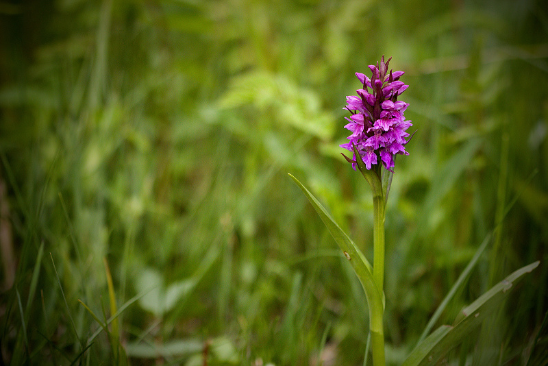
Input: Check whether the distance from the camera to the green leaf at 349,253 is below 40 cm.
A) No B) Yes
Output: B) Yes
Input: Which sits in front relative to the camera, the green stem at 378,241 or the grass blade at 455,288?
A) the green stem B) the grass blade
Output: A) the green stem
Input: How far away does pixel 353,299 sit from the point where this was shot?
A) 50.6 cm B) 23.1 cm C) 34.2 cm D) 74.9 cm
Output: C) 34.2 cm
